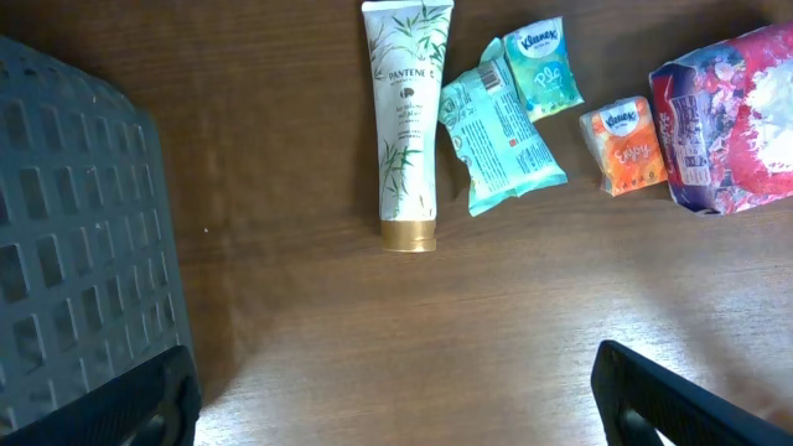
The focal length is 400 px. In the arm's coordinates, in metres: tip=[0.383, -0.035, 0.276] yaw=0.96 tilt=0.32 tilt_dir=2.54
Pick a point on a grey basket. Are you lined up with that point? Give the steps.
Grey basket: at (92, 297)
Where the gripper would land: (397, 227)
Gap right in the picture ≈ -0.185 m
Gap up in the picture ≈ -0.033 m
Picture right, in the arm's axes = (cos(yaw), sin(yaw)) = (cos(0.96), sin(0.96)) = (0.574, 0.819)
Picture up, in the arm's axes = (-sin(yaw), cos(yaw)) = (-0.819, 0.574)
Move = gap right * picture right + gap up * picture up = -0.185 * (0.574, 0.819) + (-0.033) * (-0.819, 0.574) = (-0.079, -0.170) m
New position = tip + move = (0.383, -0.035) + (-0.079, -0.170) = (0.304, -0.205) m
Distance to move = sqrt((-0.079)^2 + (-0.170)^2) = 0.187 m
Lined up (within 0.02 m)? 0.187 >= 0.02, so no
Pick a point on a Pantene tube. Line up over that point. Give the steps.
Pantene tube: at (405, 24)
Where the gripper would land: (397, 227)
Gap right in the picture ≈ 0.005 m
Gap up in the picture ≈ 0.166 m
Picture right, in the arm's axes = (cos(yaw), sin(yaw)) = (cos(0.96), sin(0.96)) = (0.574, 0.819)
Picture up, in the arm's axes = (-sin(yaw), cos(yaw)) = (-0.819, 0.574)
Move = gap right * picture right + gap up * picture up = 0.005 * (0.574, 0.819) + 0.166 * (-0.819, 0.574) = (-0.133, 0.099) m
New position = tip + move = (0.383, -0.035) + (-0.133, 0.099) = (0.250, 0.064) m
Distance to move = sqrt((-0.133)^2 + 0.099^2) = 0.166 m
Already lined up (within 0.02 m)? 0.166 >= 0.02, so no
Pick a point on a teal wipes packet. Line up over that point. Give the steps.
Teal wipes packet: at (502, 150)
Where the gripper would land: (397, 227)
Gap right in the picture ≈ 0.085 m
Gap up in the picture ≈ 0.063 m
Picture right, in the arm's axes = (cos(yaw), sin(yaw)) = (cos(0.96), sin(0.96)) = (0.574, 0.819)
Picture up, in the arm's axes = (-sin(yaw), cos(yaw)) = (-0.819, 0.574)
Move = gap right * picture right + gap up * picture up = 0.085 * (0.574, 0.819) + 0.063 * (-0.819, 0.574) = (-0.003, 0.106) m
New position = tip + move = (0.383, -0.035) + (-0.003, 0.106) = (0.380, 0.071) m
Distance to move = sqrt((-0.003)^2 + 0.106^2) = 0.106 m
Already lined up (within 0.02 m)? 0.106 >= 0.02, so no
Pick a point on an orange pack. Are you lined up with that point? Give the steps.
Orange pack: at (617, 125)
Where the gripper would land: (397, 227)
Gap right in the picture ≈ 0.185 m
Gap up in the picture ≈ 0.087 m
Picture right, in the arm's axes = (cos(yaw), sin(yaw)) = (cos(0.96), sin(0.96)) = (0.574, 0.819)
Picture up, in the arm's axes = (-sin(yaw), cos(yaw)) = (-0.819, 0.574)
Move = gap right * picture right + gap up * picture up = 0.185 * (0.574, 0.819) + 0.087 * (-0.819, 0.574) = (0.035, 0.201) m
New position = tip + move = (0.383, -0.035) + (0.035, 0.201) = (0.418, 0.166) m
Distance to move = sqrt(0.035^2 + 0.201^2) = 0.204 m
Lined up (within 0.02 m)? 0.204 >= 0.02, so no
